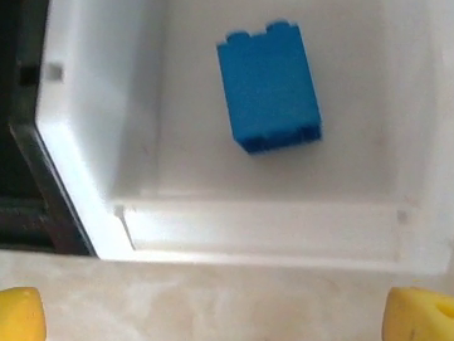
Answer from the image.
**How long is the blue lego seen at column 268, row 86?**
5 cm

